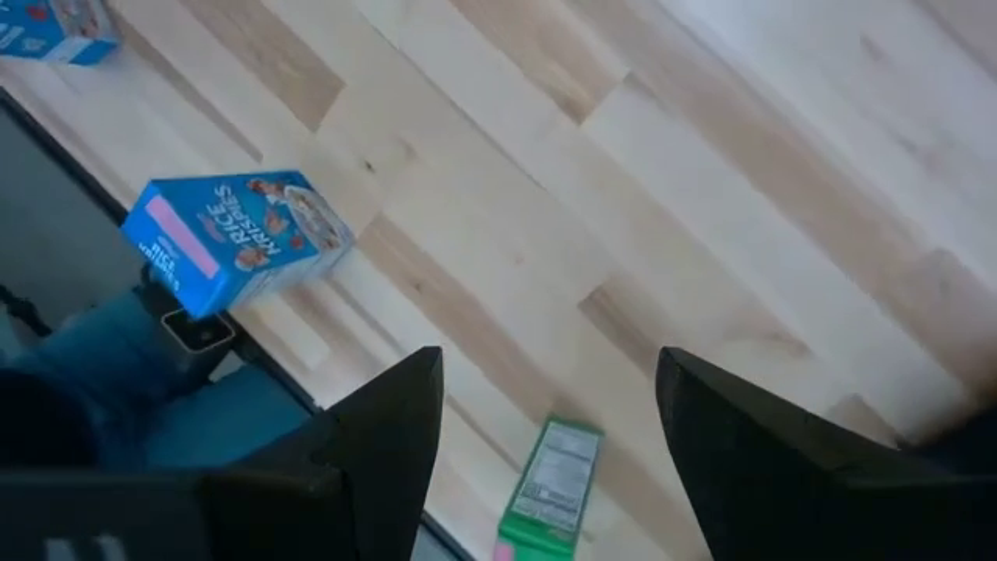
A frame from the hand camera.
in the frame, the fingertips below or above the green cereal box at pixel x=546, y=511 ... above
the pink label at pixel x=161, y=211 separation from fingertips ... 27.2 cm
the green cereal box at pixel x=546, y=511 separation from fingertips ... 21.3 cm
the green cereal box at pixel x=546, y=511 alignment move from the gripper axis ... right by 1.3 cm, then down by 16.9 cm
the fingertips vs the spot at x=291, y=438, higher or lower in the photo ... higher
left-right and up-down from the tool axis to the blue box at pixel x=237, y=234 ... left by 17.2 cm, then down by 2.3 cm
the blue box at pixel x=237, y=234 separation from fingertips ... 26.2 cm
